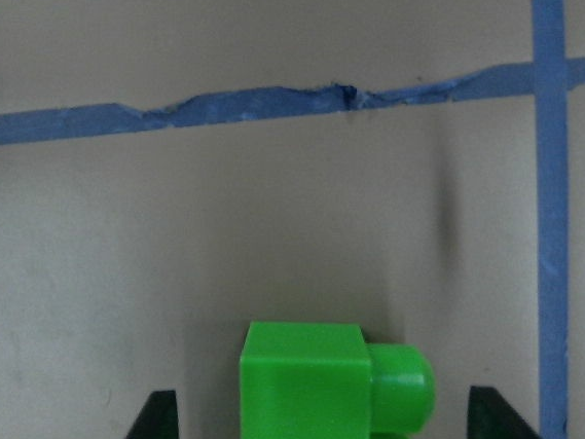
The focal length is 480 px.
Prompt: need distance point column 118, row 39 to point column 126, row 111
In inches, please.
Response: about 0.9 inches

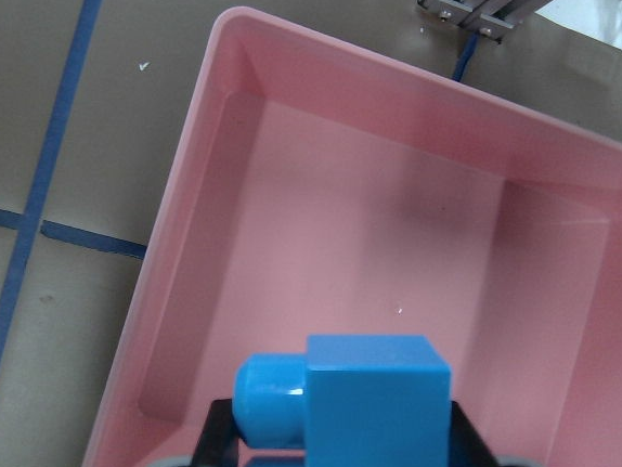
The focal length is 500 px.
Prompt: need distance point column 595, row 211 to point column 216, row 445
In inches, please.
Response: about 14.2 inches

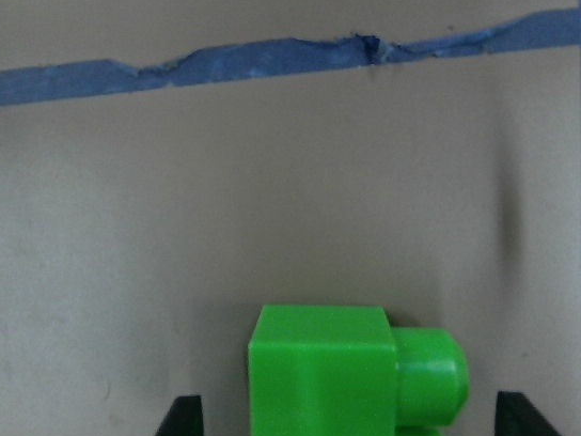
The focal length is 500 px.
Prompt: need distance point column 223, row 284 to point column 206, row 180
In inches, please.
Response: about 1.3 inches

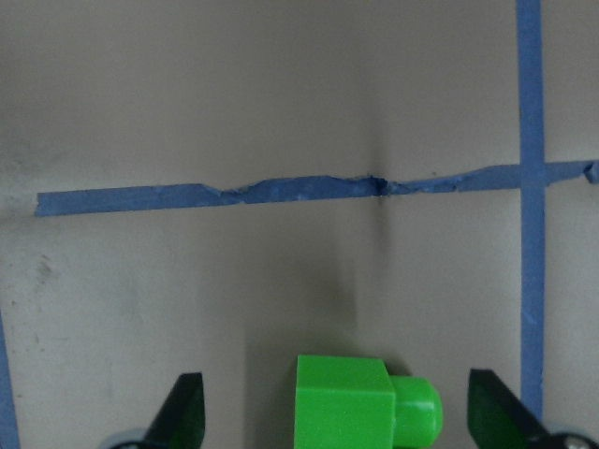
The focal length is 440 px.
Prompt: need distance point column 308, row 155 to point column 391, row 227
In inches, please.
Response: about 1.9 inches

